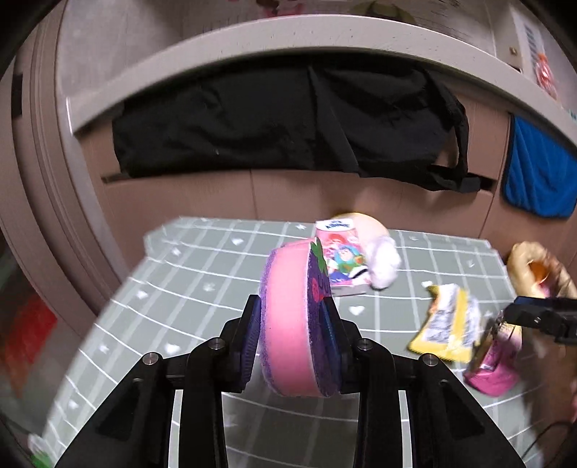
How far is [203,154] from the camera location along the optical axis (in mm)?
330

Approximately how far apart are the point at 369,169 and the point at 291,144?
0.118m

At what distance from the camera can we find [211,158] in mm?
336

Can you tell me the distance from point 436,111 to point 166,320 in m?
0.449

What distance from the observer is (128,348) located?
18.6 cm

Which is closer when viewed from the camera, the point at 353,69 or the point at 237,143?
the point at 353,69

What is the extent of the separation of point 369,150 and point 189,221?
0.350m

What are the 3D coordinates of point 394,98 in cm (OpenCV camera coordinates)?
(14.1, -18.5, 23.4)

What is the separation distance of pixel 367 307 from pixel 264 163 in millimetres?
252

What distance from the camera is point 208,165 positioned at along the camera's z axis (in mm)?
355

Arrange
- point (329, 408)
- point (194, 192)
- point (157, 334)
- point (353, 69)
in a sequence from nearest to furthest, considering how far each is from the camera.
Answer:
1. point (329, 408)
2. point (157, 334)
3. point (353, 69)
4. point (194, 192)

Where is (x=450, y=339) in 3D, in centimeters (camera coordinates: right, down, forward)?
(15.4, 9.9, 15.2)

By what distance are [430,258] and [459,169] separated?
143mm

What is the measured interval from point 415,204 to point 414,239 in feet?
0.189

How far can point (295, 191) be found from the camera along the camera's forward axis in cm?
36.2

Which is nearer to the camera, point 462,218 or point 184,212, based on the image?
point 462,218

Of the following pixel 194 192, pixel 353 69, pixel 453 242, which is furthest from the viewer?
pixel 194 192

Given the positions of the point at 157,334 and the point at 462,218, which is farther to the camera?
the point at 462,218

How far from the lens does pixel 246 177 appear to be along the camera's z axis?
365 mm

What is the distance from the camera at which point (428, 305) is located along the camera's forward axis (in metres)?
0.221

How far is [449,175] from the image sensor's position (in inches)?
10.75

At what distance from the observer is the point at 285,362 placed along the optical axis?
0.082 meters

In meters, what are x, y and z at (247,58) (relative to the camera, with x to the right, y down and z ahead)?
(-0.059, -0.253, 0.242)
